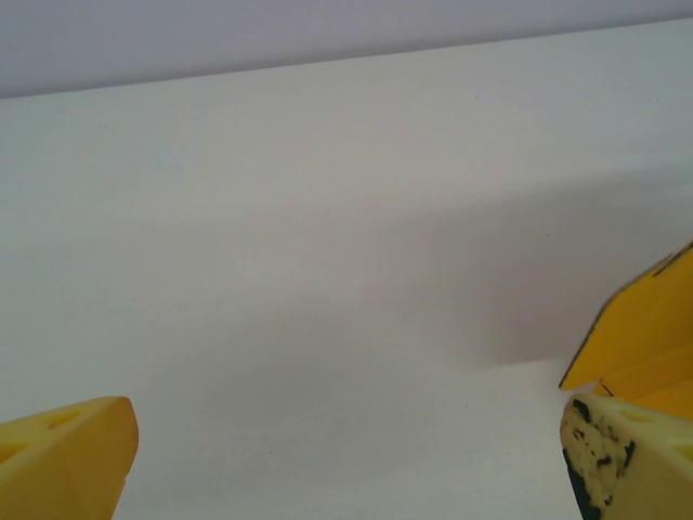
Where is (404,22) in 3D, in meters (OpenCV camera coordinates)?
(0.071, -0.276, 0.489)

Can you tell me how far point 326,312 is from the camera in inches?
11.85

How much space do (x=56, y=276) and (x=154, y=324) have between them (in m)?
0.097

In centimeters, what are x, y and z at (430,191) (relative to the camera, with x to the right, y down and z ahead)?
(7.6, -6.0, 36.9)

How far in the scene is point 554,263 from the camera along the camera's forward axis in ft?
1.055

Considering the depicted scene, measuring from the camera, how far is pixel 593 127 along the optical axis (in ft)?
1.368

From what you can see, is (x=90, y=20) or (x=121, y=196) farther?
(x=90, y=20)

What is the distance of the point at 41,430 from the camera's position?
7.4 centimetres

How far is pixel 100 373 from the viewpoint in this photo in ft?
0.912

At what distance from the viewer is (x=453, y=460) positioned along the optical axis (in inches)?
9.54

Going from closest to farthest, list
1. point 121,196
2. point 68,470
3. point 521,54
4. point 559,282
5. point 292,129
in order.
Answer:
1. point 68,470
2. point 559,282
3. point 121,196
4. point 292,129
5. point 521,54

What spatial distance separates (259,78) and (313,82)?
6.4cm

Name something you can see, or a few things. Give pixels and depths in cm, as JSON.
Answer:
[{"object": "paper box", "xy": [639, 325], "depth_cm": 22.3}]

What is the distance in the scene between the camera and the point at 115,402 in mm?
88

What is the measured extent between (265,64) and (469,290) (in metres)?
0.367

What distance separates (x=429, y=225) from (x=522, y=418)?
0.158 meters

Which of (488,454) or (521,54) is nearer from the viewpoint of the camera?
(488,454)

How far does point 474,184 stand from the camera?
14.67 inches
